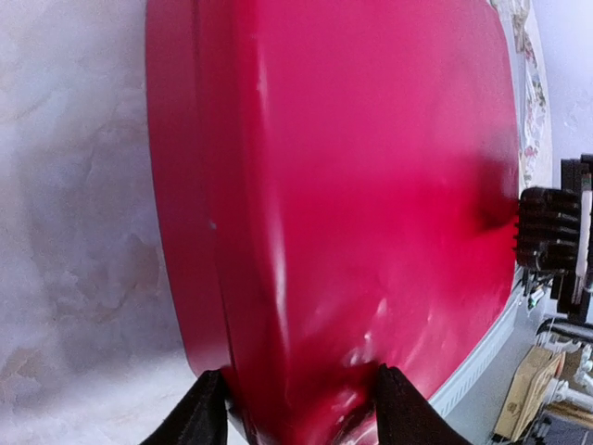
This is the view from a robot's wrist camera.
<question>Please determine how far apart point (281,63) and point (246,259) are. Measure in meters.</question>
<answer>Around 0.041 meters</answer>
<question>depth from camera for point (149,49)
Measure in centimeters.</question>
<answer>Around 9.3 centimeters</answer>
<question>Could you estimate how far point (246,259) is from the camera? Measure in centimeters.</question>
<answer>Around 6.8 centimeters</answer>
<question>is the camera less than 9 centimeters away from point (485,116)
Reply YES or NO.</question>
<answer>NO</answer>
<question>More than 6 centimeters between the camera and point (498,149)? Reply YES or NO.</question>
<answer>YES</answer>
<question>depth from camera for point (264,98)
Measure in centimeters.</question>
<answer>Around 6.1 centimeters</answer>
